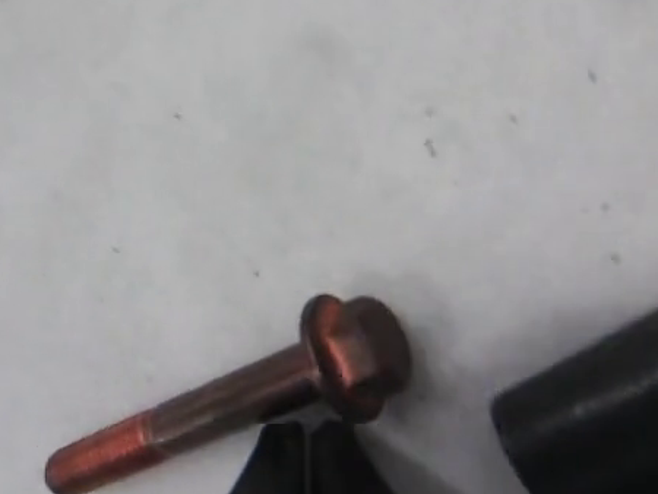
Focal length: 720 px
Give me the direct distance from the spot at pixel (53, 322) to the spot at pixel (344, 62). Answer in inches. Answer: 2.9 inches
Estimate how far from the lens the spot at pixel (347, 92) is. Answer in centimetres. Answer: 11.5 centimetres
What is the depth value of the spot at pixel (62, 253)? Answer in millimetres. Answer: 135 millimetres
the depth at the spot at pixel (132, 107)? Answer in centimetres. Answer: 12.7 centimetres
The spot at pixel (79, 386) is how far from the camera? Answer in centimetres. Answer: 13.7 centimetres
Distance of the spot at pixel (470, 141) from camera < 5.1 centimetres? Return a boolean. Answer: False
